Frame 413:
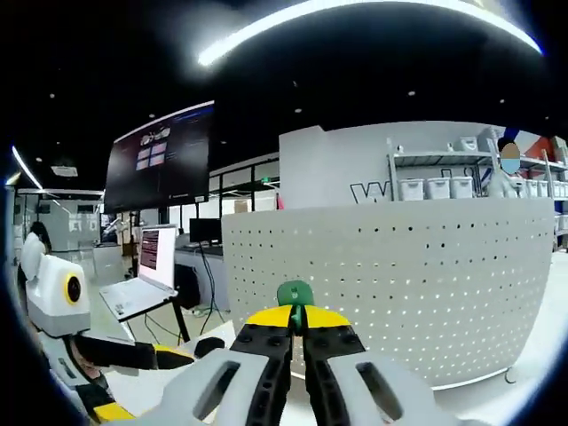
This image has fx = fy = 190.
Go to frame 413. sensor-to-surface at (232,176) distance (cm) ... 438.3
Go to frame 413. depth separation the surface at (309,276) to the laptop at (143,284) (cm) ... 24.7
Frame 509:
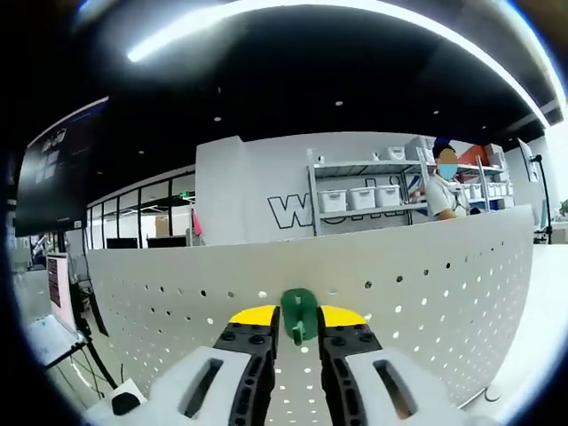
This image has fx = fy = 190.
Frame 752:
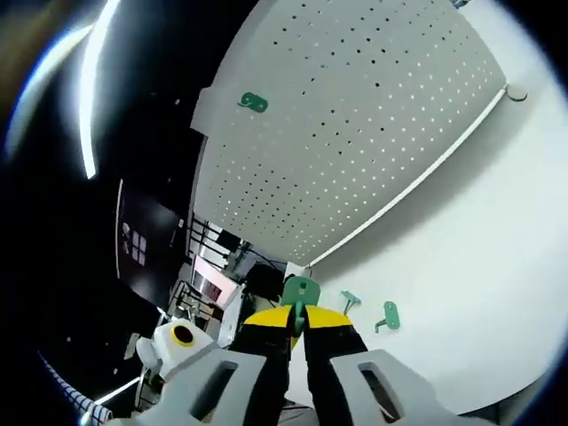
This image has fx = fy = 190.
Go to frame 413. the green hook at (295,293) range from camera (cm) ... 12.1
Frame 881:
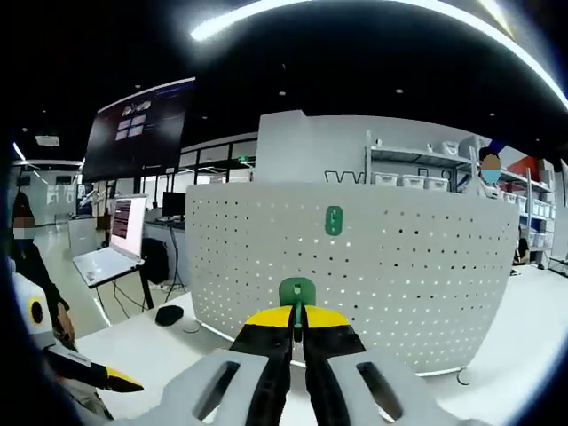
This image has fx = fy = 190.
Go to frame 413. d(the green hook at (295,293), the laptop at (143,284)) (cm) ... 79.1
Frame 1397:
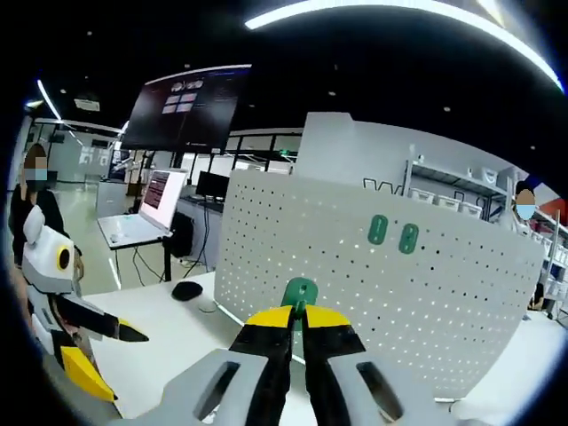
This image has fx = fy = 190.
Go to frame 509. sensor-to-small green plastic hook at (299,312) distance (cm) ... 11.9
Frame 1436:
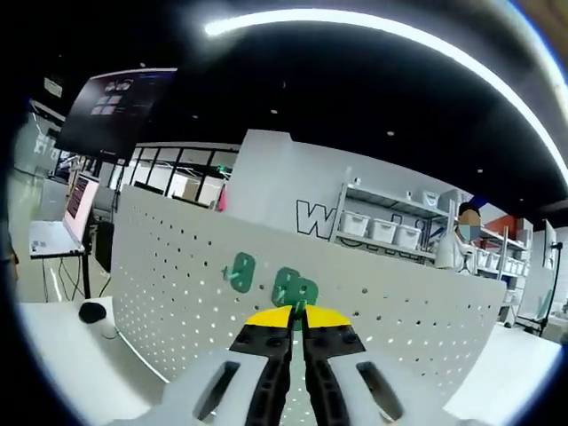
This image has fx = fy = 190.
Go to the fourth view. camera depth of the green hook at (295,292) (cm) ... 12.1
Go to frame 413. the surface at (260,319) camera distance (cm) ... 8.4
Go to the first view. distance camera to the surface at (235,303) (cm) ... 38.9
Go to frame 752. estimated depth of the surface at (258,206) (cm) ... 40.7
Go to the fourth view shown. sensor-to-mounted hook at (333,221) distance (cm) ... 27.6
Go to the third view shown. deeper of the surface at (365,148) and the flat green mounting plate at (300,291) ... surface at (365,148)
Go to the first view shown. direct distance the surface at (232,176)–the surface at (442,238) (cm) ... 466.5
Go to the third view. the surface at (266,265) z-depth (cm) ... 257.8
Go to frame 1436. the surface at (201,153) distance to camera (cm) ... 371.0
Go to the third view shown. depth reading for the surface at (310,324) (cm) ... 7.9
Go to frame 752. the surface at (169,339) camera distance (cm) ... 12.3
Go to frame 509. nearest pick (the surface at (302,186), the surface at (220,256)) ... surface at (220,256)
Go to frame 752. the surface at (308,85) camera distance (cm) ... 22.1
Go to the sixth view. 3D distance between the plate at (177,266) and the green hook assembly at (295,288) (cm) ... 16.3
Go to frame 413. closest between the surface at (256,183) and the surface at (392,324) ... surface at (392,324)
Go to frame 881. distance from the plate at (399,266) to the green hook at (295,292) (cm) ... 20.0
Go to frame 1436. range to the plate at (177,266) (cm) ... 21.1
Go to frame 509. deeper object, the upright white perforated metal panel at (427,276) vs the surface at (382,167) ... surface at (382,167)
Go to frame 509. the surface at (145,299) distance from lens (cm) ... 13.6
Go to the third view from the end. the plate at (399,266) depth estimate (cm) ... 24.4
